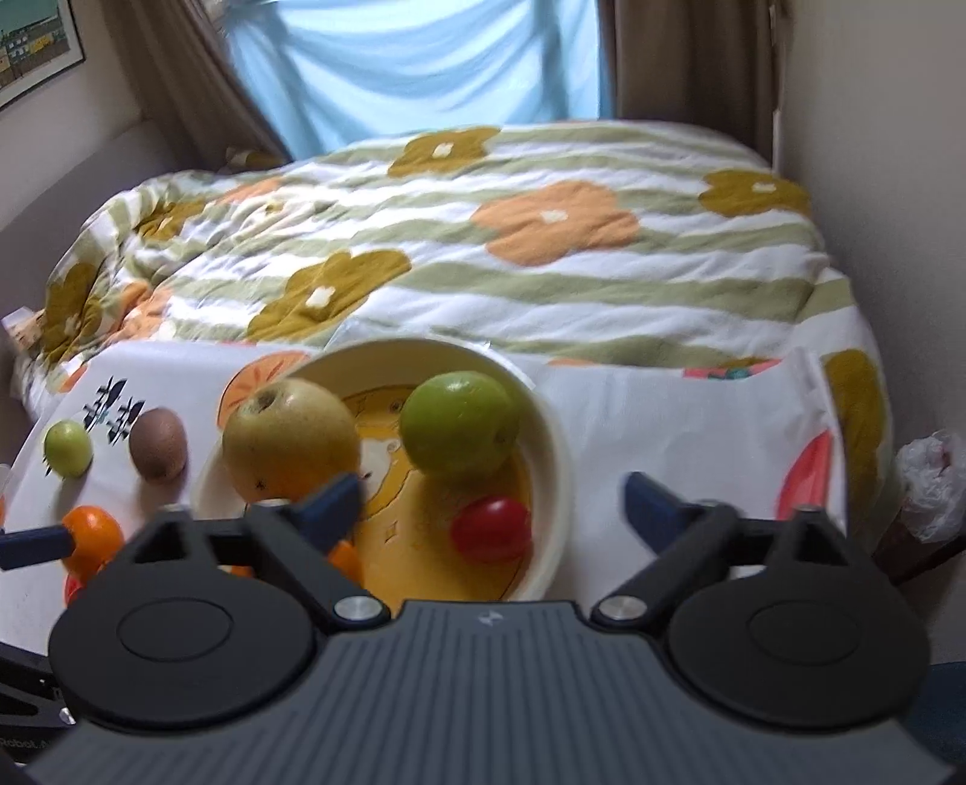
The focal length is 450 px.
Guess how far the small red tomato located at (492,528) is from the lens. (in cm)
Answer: around 17.7 centimetres
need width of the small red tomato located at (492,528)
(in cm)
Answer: around 3.5 centimetres
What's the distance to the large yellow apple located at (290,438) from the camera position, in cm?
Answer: around 18.6 centimetres
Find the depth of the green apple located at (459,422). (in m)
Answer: around 0.192 metres
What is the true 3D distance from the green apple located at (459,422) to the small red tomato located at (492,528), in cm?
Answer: around 4.7 centimetres
